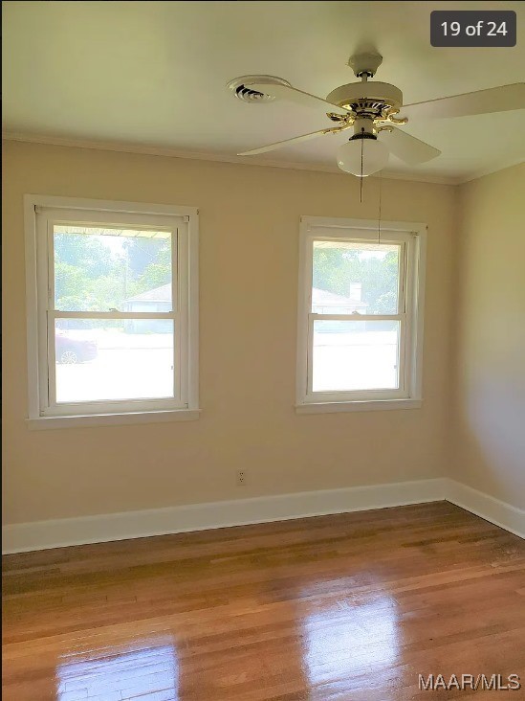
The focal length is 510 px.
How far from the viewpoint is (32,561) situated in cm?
306

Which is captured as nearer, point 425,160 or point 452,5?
point 452,5

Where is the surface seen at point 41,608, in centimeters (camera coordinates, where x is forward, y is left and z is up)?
(258, 111, -130)

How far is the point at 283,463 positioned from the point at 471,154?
2449mm

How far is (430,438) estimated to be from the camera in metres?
4.12

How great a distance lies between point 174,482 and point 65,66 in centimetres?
250

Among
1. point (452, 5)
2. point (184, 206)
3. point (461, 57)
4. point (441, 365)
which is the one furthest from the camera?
point (441, 365)

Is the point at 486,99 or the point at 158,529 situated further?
the point at 158,529

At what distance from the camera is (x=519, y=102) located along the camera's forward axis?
1.85 m

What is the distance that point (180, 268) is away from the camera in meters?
3.44

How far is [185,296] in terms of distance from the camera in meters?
3.44

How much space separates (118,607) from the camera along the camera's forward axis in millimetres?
2605

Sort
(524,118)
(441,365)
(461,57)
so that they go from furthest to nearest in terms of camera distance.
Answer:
(441,365), (524,118), (461,57)

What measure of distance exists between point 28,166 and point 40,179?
0.10 meters

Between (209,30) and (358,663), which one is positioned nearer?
(209,30)

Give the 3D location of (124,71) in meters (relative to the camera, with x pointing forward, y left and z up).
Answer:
(2.16, 0.58, 1.18)

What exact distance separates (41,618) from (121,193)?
2422mm

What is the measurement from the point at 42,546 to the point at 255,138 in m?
2.83

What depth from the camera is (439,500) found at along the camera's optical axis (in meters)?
4.14

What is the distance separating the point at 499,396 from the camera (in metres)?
3.68

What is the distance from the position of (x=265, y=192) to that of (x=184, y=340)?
1.16 metres

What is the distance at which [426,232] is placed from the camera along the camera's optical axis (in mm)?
3955

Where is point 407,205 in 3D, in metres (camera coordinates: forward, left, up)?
(3.90, -1.10, 1.10)
